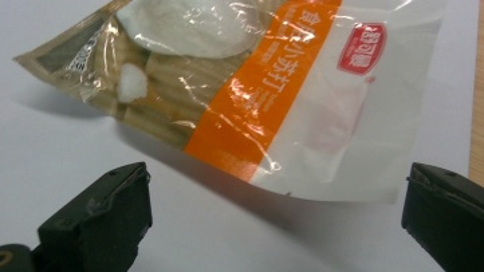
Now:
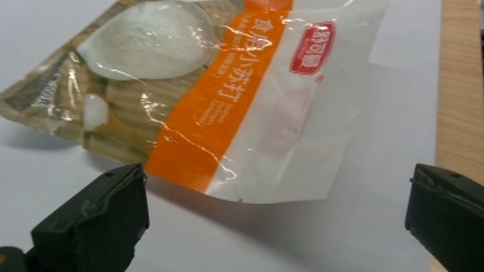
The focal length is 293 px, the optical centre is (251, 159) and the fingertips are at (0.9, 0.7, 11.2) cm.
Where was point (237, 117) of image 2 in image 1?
[283, 108]
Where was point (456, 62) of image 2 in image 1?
out of view
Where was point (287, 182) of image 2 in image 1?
[340, 182]
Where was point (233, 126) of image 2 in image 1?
[279, 117]
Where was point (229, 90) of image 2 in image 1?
[274, 79]
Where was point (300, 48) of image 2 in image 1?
[349, 47]
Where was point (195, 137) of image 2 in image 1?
[239, 123]
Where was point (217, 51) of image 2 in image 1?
[261, 38]
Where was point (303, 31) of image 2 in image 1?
[352, 29]
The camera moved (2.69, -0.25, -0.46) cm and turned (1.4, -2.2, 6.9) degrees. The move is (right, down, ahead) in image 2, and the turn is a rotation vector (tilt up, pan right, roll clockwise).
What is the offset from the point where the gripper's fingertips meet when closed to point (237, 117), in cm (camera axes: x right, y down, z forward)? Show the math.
Same point in image 1: (283, 108)
Lens distortion: small
Without the rotation = (283, 108) rotated by (-1.4, 2.2, -6.9) degrees = (288, 111)
Shift in x = 288 - 237 = 51 px
Pixels from centre = 288 - 251 = 37 px
Depth = (focal length * move right - pixels from centre * move ahead) / shift = (293 * 2.69 - 37 * (-0.46)) / 51 = (788.17 - (-17.02)) / 51 = 805.19 / 51 = 15.8 cm
Right of the camera = (x - centre x) * depth / focal length = (237 - 251) * 15.8 / 293 = -0.8 cm
Down from the camera = (y - centre y) * depth / focal length = (117 - 159) * 15.8 / 293 = -2.3 cm
Offset = (right, down, depth) - fingertips = (-0.8, -2.3, 15.8) - (0.9, 0.7, 11.2) = (-1.7, -3.0, 4.6) cm
Between the fingers? no
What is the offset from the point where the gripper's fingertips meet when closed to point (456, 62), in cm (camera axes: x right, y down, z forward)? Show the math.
Same point in image 1: out of view, so can't triangulate
Depth ~ 24.0 cm
Right of the camera ~ 17.0 cm
Down from the camera ~ -8.0 cm
Offset = (right, down, depth) - fingertips = (17.0, -8.0, 24.0) - (0.9, 0.7, 11.2) = (16.1, -8.7, 12.8) cm
Between the fingers? no
